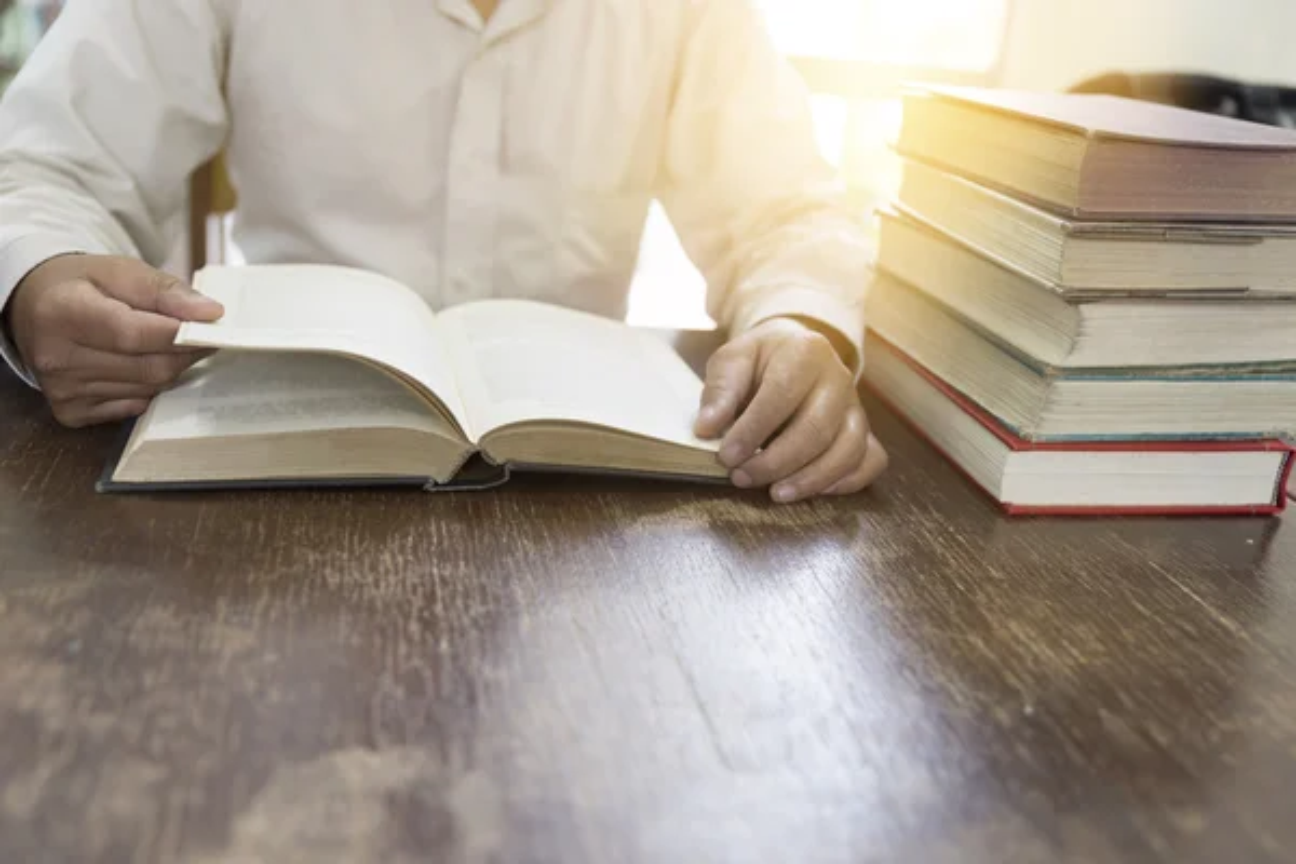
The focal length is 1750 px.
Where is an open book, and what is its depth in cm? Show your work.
Pixel: (409, 392)
Edge pixels: (154, 400), (698, 396)
Size in the image = √((698 - 154)² + (400 - 396)²) = 544 px
Real size ≈ 26.5 cm
Distance from the camera = focal length × real size / size in the image = 1750 × 26.5 / 544 = 85.2 cm
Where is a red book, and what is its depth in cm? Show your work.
Pixel: (1081, 459)
Edge pixels: (869, 385), (1284, 506)
Size in the image = √((1284 - 869)² + (506 - 385)²) = 432 px
Real size ≈ 22.3 cm
Distance from the camera = focal length × real size / size in the image = 1750 × 22.3 / 432 = 90.3 cm
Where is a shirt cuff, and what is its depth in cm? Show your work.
Pixel: (808, 309)
Edge pixels: (744, 303), (862, 329)
Size in the image = √((862 - 744)² + (329 - 303)²) = 121 px
Real size ≈ 7.0 cm
Distance from the camera = focal length × real size / size in the image = 1750 × 7.0 / 121 = 101.2 cm
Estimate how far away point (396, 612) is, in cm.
73.6
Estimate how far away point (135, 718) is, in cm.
66.1
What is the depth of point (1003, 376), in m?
0.900
